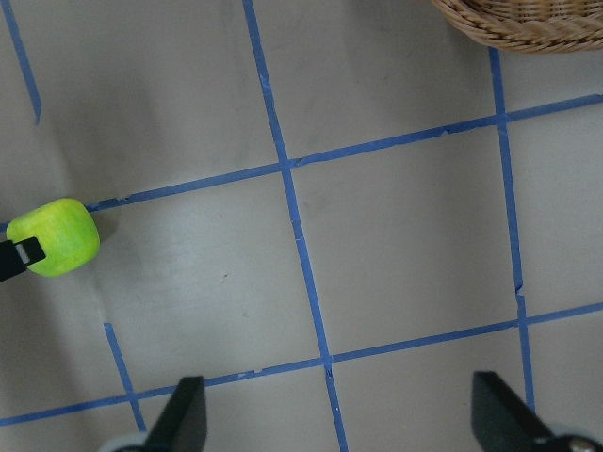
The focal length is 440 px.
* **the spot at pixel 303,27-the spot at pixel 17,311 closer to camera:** The spot at pixel 303,27.
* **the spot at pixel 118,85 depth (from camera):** 460 millimetres.
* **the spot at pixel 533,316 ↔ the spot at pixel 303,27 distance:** 417 millimetres.
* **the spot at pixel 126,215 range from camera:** 491 millimetres.
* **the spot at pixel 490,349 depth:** 525 millimetres.
